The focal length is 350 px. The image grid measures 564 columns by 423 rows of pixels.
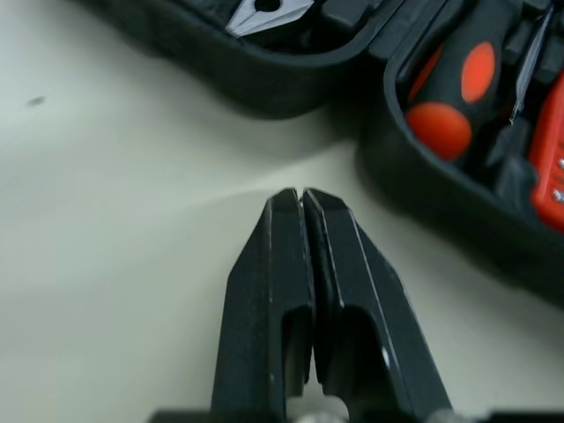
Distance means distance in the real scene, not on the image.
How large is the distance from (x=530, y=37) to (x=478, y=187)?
0.094 meters

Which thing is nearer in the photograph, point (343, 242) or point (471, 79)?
point (343, 242)

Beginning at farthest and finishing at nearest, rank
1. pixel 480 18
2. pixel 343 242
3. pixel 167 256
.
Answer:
pixel 480 18 > pixel 167 256 > pixel 343 242

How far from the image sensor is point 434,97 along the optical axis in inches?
4.54

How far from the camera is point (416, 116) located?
0.113 m

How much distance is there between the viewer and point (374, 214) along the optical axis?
0.117 m

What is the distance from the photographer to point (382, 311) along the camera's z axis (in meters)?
0.058

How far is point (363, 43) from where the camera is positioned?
0.120 metres

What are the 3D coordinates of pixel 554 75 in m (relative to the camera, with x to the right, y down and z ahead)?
(0.109, -0.054, 0.137)

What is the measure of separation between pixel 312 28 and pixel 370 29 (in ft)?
0.073

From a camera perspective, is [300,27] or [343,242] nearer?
[343,242]

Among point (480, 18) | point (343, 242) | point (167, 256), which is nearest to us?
point (343, 242)

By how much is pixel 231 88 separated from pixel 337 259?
85mm

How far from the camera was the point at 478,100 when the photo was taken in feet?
0.388

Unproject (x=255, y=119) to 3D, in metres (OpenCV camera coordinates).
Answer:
(-0.010, -0.034, 0.128)

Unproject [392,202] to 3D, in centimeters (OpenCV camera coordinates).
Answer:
(3.9, -0.3, 12.2)

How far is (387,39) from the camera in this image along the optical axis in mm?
125

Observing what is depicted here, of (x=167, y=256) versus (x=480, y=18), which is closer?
(x=167, y=256)

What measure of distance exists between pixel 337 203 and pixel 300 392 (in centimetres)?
3.9

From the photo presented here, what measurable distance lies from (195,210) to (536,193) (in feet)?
0.349

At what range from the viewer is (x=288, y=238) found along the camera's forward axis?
67 millimetres

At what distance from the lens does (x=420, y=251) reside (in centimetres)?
11.4
